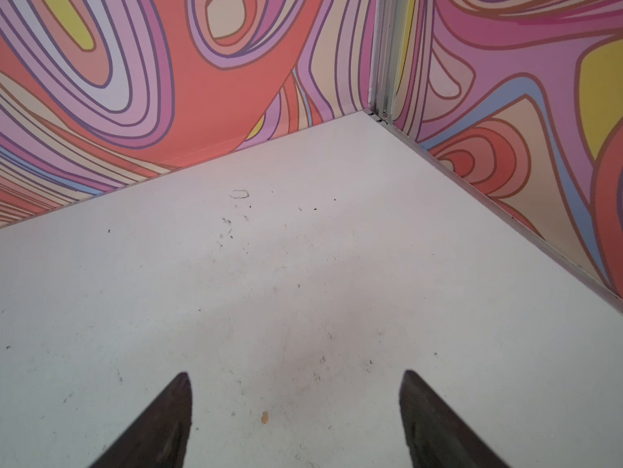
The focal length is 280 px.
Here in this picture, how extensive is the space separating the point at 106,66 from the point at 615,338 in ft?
2.061

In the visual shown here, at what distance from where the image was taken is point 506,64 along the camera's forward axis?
0.340 m

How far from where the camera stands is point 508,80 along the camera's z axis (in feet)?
1.126

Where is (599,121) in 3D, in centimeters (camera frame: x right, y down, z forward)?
(27.3, -10.0, 28.2)

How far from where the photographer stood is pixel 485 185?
0.422 m

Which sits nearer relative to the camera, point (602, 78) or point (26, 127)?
point (602, 78)

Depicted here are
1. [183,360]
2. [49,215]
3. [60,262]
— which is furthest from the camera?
[49,215]

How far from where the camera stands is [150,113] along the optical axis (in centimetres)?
41.7

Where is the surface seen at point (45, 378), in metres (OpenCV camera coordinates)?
(-0.257, 0.130, 0.247)

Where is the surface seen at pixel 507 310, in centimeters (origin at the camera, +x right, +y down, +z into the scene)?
(17.9, 6.6, 26.8)

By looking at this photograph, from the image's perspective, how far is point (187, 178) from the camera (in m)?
0.433

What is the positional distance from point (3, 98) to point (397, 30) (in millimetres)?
592

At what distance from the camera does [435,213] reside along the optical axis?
1.145 ft

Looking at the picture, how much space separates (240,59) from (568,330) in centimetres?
50.3

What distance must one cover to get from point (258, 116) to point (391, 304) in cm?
38.2

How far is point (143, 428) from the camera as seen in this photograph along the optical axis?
6.7cm

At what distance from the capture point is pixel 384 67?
51.2 cm

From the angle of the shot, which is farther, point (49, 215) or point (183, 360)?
point (49, 215)

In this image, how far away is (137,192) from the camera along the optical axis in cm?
41.9

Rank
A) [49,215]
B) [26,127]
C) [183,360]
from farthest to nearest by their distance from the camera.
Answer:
1. [49,215]
2. [26,127]
3. [183,360]

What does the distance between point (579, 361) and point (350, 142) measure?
362 millimetres

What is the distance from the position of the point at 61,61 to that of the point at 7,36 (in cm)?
5.3

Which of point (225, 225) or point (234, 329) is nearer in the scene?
point (234, 329)
